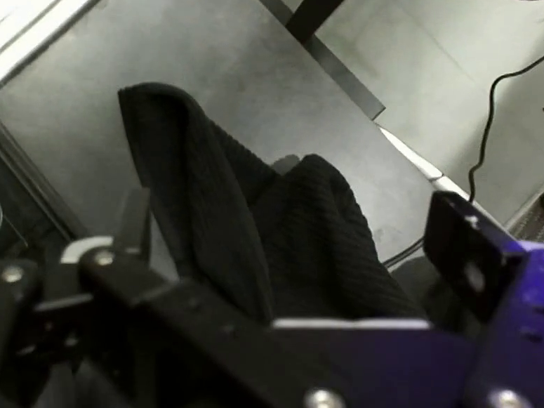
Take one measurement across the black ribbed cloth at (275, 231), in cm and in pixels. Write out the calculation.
Physical size ≈ 24.5 cm
Edges: (135, 164), (406, 295)
Size in the image = √((406 - 135)² + (295 - 164)²) = 301 px
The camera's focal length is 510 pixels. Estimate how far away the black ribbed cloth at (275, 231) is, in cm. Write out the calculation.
Depth = focal length · physical size / size in the image = 510 · 24.5 / 301 = 41.5 cm
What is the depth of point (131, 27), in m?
0.481
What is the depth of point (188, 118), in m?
0.445
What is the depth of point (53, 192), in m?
0.465
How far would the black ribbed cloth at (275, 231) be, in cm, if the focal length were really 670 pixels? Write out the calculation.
Depth = focal length · physical size / size in the image = 670 · 24.5 / 301 = 54.5 cm
